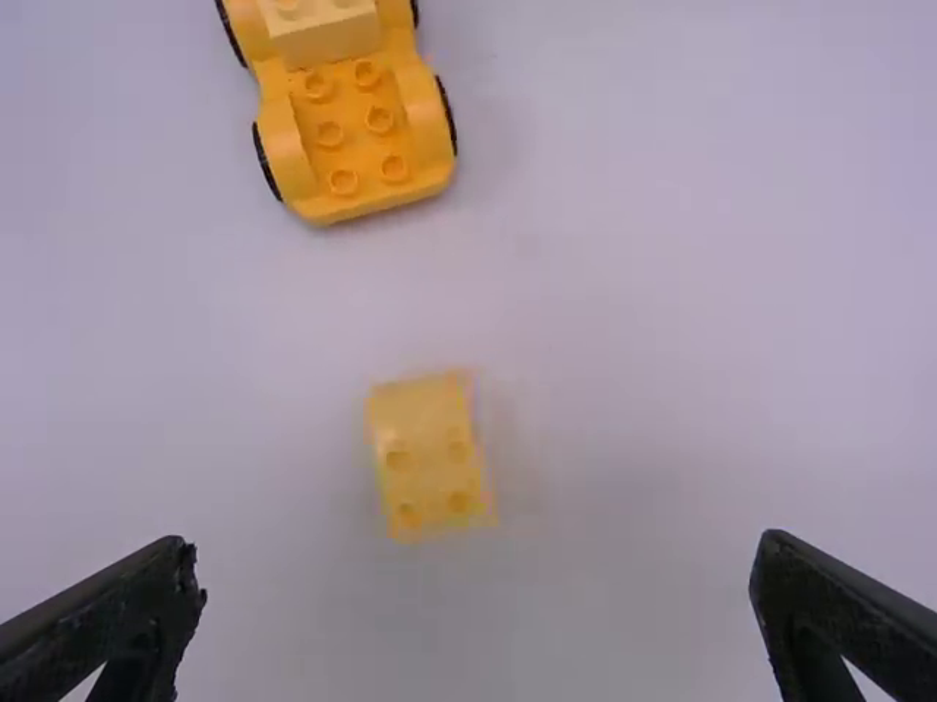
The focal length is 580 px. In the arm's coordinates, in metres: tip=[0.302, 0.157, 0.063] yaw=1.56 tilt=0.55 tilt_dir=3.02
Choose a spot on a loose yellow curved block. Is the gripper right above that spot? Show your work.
Loose yellow curved block: at (428, 455)
Spot straight below the gripper: (458, 499)
Error right in the picture ≈ -0.009 m
Error up in the picture ≈ 0.013 m
Picture right, in the arm's axes = (cos(yaw), sin(yaw)) = (cos(1.56), sin(1.56)) = (0.011, 1.000)
Picture up, in the arm's axes = (-sin(yaw), cos(yaw)) = (-1.000, 0.011)
Move = error right × picture right + error up × picture up = -0.009 × (0.011, 1.000) + 0.013 × (-1.000, 0.011) = (-0.013, -0.009) m
New position = tip + move = (0.302, 0.157) + (-0.013, -0.009) = (0.289, 0.148) m
Distance to move = √((-0.013)² + (-0.009)²) = 0.016 m
Lined up (within 0.02 m)? 0.016 < 0.02, so yes
